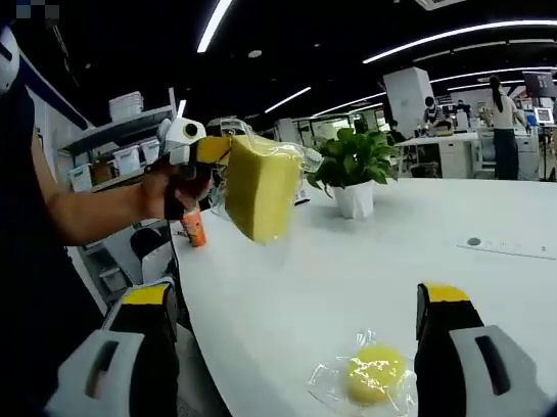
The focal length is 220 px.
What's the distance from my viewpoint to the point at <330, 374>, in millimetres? 237 millimetres
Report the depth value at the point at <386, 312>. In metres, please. 0.314 metres
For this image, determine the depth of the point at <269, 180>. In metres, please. 0.174 metres
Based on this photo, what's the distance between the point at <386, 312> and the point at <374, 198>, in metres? 0.663 metres
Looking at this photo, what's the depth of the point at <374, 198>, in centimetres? 88.9 centimetres
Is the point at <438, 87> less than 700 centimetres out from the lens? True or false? true
